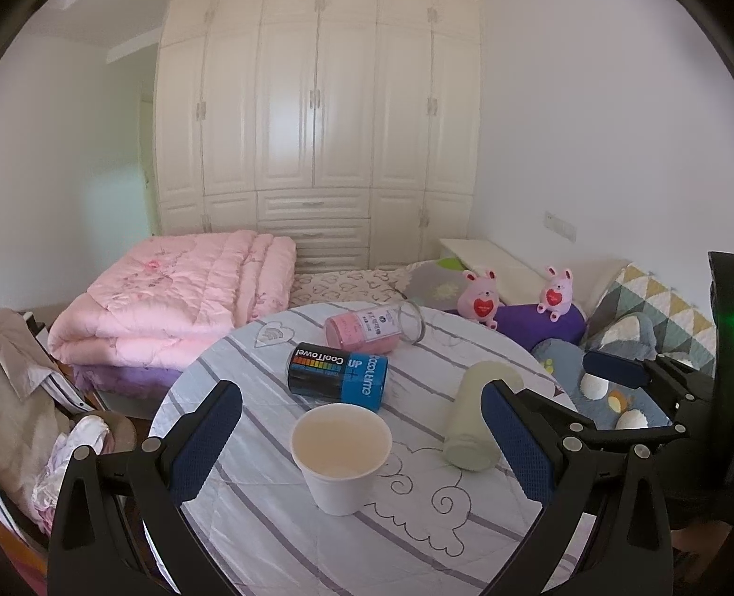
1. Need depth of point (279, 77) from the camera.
140.7 centimetres
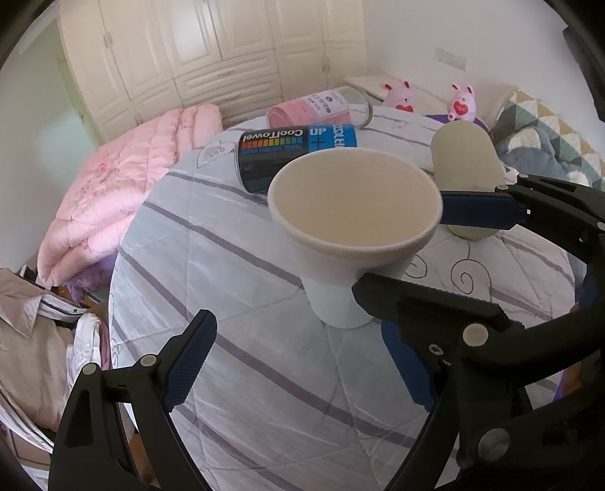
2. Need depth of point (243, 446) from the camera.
10.2 centimetres
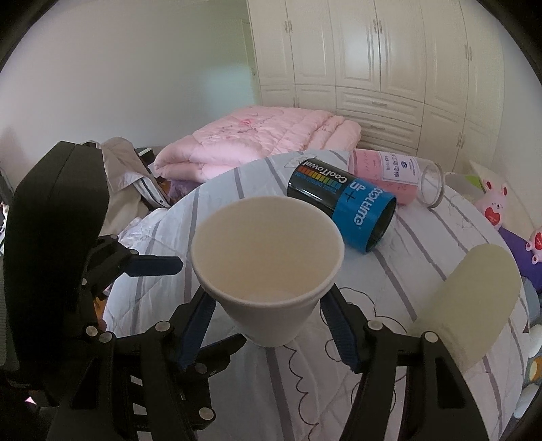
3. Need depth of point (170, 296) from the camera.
18.1 centimetres
